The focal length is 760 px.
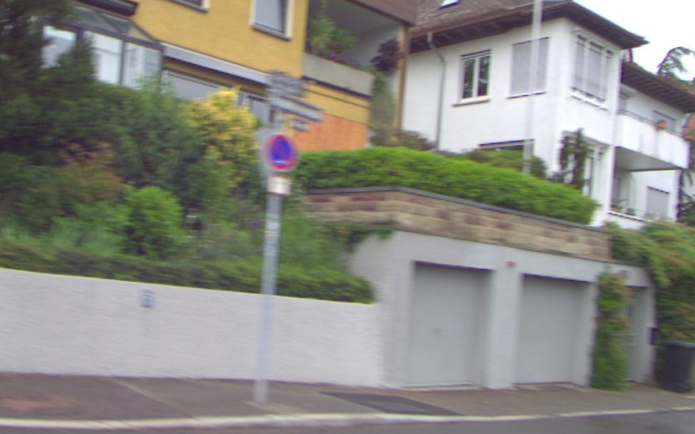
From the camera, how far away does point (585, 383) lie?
54.9 feet

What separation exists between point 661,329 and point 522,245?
5.95m

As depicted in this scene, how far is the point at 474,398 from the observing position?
12.6 metres

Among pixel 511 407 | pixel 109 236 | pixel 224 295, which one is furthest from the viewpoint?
pixel 511 407

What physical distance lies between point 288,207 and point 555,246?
6.37 meters

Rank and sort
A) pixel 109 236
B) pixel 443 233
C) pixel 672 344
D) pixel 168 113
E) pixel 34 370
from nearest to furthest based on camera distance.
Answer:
1. pixel 34 370
2. pixel 109 236
3. pixel 168 113
4. pixel 443 233
5. pixel 672 344

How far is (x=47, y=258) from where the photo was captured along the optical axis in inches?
328

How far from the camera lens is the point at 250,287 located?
10.5m

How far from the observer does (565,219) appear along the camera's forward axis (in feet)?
53.3

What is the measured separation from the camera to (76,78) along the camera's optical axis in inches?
338

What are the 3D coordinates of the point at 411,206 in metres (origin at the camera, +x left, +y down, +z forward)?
(-0.96, -0.15, 12.60)

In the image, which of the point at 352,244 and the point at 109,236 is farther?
the point at 352,244

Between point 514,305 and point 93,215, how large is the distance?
323 inches

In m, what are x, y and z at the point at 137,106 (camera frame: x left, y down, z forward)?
(3.25, -1.66, 11.43)

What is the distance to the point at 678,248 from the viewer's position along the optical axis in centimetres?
1905

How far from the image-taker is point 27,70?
875 cm

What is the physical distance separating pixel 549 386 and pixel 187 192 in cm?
849

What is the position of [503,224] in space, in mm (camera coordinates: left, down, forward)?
(-2732, 151, 14496)

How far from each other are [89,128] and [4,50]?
4.40 ft

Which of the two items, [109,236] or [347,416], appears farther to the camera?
[109,236]

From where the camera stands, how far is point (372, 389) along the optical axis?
38.4 feet

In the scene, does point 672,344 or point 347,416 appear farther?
point 672,344

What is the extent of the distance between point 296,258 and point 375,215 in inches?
64.7
